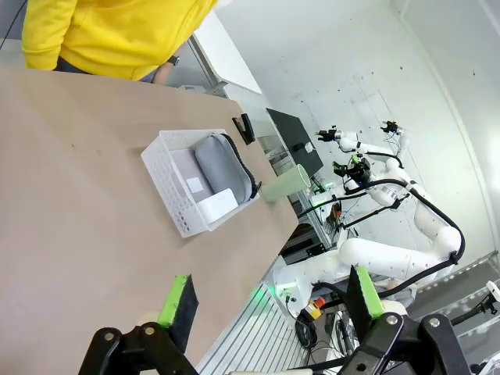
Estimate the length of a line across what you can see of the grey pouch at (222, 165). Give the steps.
True size ≈ 18.6 cm
Endpoints: (205, 138), (245, 201)
Size in the image = √((245 − 205)² + (201 − 138)²) = 75 px
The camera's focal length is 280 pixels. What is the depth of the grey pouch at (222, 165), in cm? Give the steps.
Distance = focal length × true size ÷ size in the image = 280 × 18.6 ÷ 75 = 69.4 cm
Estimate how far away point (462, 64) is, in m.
1.865
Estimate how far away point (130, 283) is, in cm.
40.4
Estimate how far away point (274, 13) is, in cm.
212.0
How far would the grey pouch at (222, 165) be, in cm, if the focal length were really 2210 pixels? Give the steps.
Distance = focal length × true size ÷ size in the image = 2210 × 18.6 ÷ 75 = 548.1 cm
